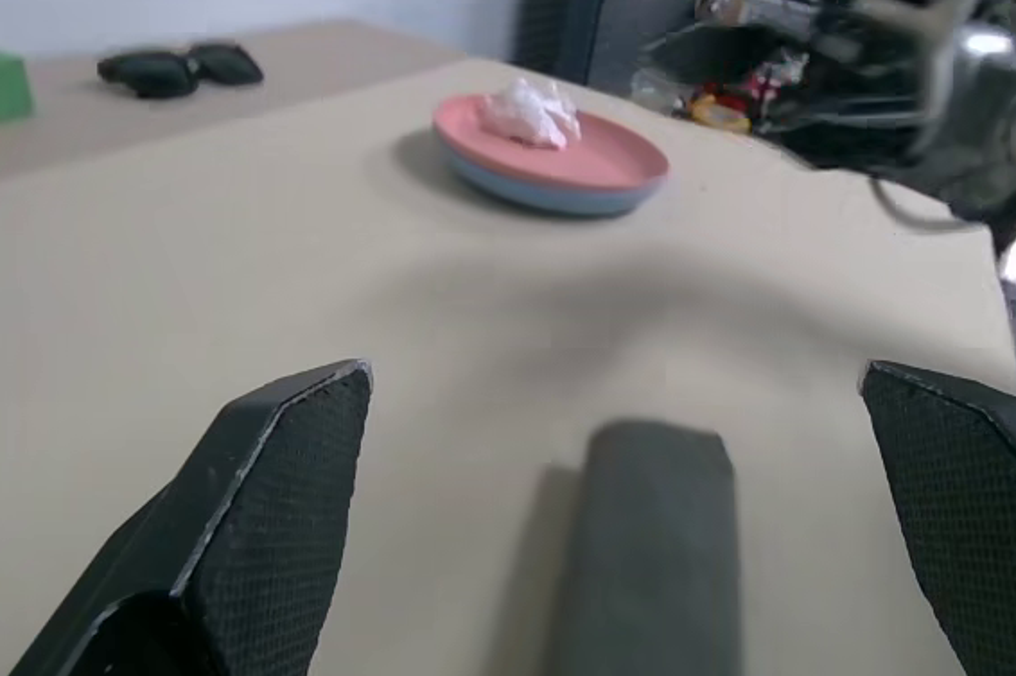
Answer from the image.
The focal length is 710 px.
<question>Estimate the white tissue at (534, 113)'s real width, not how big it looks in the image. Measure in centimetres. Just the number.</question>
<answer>5.1</answer>
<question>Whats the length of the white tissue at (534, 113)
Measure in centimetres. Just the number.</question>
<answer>8.4</answer>
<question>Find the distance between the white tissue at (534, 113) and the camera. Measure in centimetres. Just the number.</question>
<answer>58.2</answer>
